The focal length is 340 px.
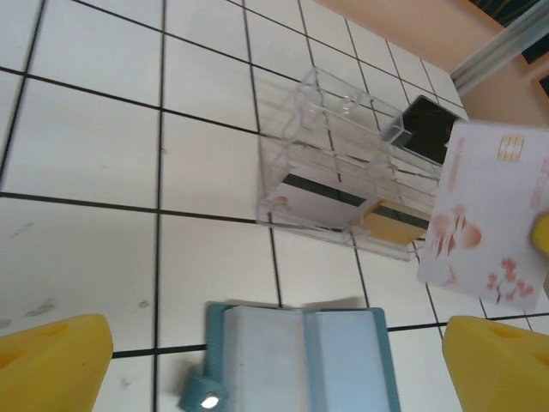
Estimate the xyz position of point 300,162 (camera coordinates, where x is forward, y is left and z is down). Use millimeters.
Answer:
(359, -29, -48)

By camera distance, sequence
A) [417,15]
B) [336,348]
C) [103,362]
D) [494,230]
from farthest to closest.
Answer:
[417,15] → [336,348] → [494,230] → [103,362]

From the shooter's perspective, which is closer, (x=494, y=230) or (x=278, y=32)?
(x=494, y=230)

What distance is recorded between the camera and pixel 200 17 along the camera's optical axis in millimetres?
379

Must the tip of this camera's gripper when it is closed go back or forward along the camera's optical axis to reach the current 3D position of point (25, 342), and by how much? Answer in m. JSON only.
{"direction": "back", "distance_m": 0.020}

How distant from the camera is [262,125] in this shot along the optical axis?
0.357m

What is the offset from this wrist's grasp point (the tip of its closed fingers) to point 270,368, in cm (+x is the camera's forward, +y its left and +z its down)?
(14.6, 0.3, 8.0)

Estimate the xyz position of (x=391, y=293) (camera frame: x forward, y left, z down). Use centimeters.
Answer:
(35.0, -12.3, 8.9)

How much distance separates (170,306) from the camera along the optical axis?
23.4 cm

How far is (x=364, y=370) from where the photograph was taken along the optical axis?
0.271 metres

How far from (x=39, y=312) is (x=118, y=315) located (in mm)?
43

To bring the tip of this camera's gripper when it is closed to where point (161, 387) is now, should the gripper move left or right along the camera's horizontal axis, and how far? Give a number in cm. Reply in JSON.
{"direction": "left", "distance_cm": 7.1}

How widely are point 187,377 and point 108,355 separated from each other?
0.474 feet

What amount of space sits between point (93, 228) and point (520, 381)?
23.8 centimetres

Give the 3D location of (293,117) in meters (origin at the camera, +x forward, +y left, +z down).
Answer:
(0.389, -0.024, -0.104)

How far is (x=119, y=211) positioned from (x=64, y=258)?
4.8 cm

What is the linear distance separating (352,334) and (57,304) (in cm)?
21.6

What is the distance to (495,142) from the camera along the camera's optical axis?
0.158 metres

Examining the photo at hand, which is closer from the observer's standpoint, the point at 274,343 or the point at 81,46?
the point at 274,343

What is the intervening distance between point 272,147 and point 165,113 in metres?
0.109

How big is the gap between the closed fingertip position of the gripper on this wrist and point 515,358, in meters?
0.054

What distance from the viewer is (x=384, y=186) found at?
0.415 metres

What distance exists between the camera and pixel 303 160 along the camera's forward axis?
0.363 m

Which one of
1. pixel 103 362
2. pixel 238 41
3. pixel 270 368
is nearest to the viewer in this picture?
pixel 103 362

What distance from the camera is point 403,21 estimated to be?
0.616m

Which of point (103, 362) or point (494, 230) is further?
point (494, 230)

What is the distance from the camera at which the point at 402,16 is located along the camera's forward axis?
1.993 ft
